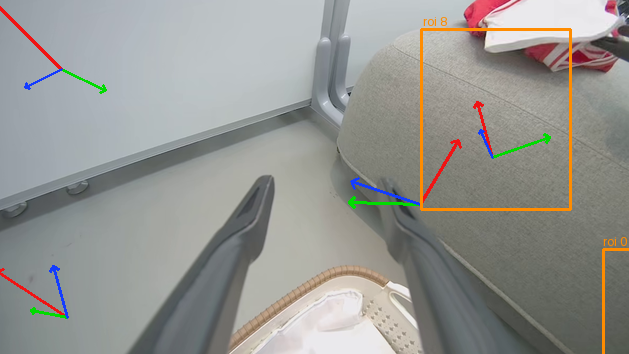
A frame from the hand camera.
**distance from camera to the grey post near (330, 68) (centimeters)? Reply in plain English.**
I'd estimate 71cm.

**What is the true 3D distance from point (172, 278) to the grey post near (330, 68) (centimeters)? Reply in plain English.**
Looks like 62cm.

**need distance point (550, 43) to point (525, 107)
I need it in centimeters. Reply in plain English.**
Roughly 9cm.

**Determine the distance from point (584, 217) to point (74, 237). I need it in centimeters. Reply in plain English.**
Somewhere around 77cm.

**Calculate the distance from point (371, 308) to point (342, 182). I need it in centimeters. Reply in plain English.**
Just about 34cm.

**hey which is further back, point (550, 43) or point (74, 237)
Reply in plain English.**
Point (74, 237) is further away.

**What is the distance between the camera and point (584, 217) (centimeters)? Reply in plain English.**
Depth: 25cm.

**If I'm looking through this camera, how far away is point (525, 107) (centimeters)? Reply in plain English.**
The camera is 29cm from point (525, 107).

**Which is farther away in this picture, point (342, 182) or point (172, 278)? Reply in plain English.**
Point (342, 182) is farther.

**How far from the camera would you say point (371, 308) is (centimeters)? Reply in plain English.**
The camera is 35cm from point (371, 308).

